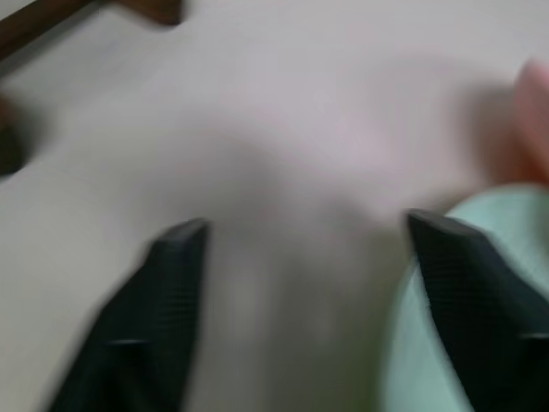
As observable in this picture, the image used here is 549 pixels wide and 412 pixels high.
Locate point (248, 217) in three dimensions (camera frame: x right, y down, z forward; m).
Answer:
(-0.009, 0.004, 0.134)

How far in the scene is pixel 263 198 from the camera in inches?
5.53

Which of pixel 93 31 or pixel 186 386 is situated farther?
pixel 93 31

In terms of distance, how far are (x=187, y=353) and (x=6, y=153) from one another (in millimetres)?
96

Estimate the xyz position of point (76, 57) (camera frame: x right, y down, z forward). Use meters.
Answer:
(-0.082, -0.061, 0.149)

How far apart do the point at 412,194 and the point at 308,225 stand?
54 mm

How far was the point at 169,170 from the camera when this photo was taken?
134 millimetres

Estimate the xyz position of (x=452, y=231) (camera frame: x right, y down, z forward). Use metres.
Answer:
(0.039, 0.006, 0.080)

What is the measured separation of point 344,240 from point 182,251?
0.079m

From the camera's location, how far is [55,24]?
5.92 inches

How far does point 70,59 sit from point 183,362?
5.32 inches

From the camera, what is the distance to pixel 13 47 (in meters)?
0.139

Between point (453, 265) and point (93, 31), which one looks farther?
point (93, 31)

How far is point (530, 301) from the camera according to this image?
0.064 metres

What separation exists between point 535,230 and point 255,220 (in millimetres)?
126

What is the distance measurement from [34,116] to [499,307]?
15.3cm

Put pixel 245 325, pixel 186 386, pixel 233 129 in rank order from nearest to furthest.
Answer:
pixel 186 386 < pixel 245 325 < pixel 233 129

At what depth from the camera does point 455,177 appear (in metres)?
0.175

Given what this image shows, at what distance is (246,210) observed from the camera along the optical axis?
0.135 meters

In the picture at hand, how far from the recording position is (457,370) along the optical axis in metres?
0.072

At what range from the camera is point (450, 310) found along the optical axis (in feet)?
0.249

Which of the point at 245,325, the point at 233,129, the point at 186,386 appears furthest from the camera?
the point at 233,129
